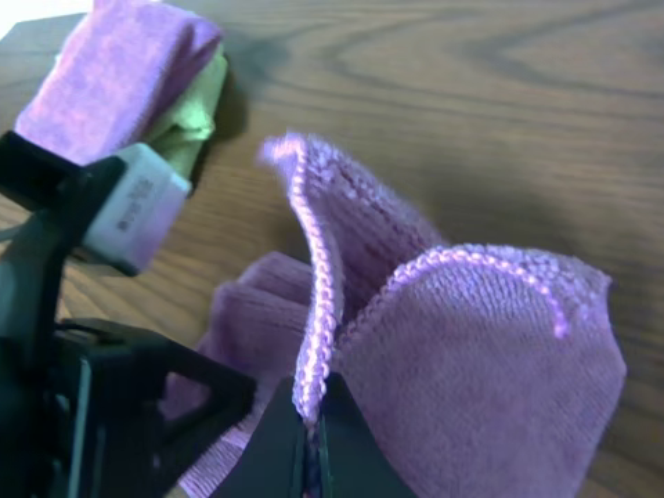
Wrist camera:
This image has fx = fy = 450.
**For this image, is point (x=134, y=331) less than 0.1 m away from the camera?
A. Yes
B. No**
B

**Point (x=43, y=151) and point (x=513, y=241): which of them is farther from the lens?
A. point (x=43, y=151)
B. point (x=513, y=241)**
B

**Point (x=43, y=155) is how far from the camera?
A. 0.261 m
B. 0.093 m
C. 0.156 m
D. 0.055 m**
C

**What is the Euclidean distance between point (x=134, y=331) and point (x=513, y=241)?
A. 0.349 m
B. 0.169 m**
B

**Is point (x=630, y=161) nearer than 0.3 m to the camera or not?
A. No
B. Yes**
B

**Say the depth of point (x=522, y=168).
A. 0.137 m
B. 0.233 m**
B

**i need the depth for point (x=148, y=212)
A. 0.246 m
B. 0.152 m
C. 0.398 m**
B

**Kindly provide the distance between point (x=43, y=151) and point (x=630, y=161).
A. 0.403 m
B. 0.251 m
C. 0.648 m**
B

